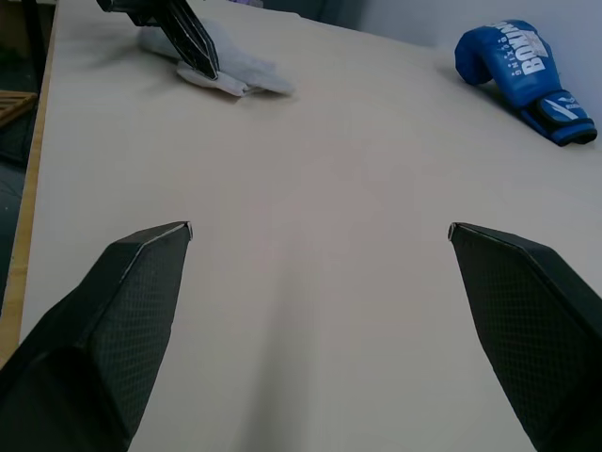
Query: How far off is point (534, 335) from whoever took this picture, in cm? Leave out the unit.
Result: 6.6
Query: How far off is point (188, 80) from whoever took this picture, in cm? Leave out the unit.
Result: 33.8
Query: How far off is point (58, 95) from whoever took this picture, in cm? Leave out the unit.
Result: 26.6
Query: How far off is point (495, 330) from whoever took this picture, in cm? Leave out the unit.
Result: 7.9
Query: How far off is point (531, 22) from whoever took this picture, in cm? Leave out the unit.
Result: 69.1
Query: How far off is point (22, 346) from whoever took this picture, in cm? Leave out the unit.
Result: 5.4
